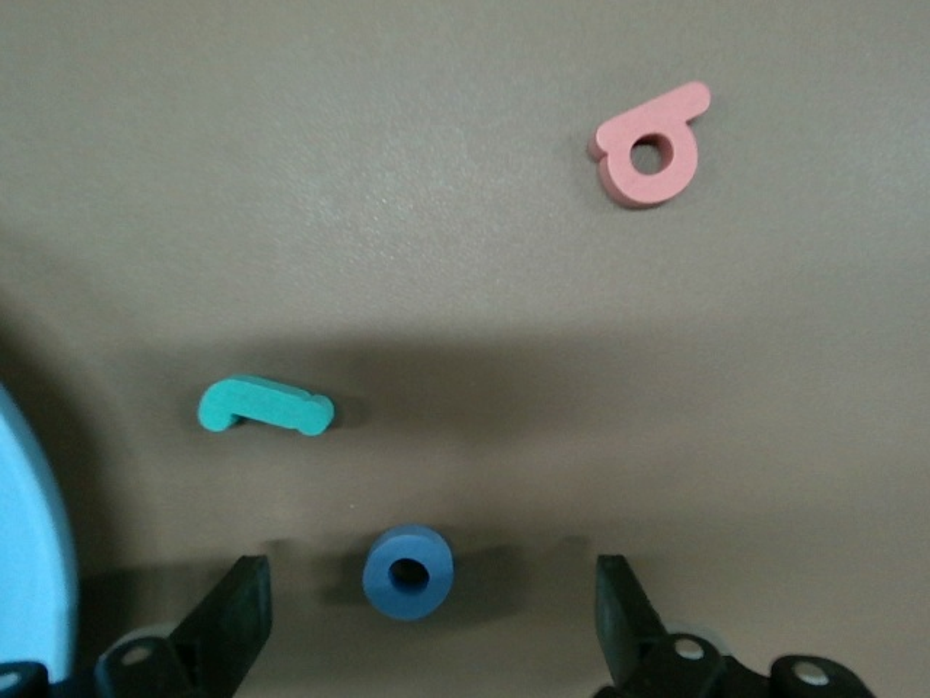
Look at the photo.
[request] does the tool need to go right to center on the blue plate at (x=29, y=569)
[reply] No.
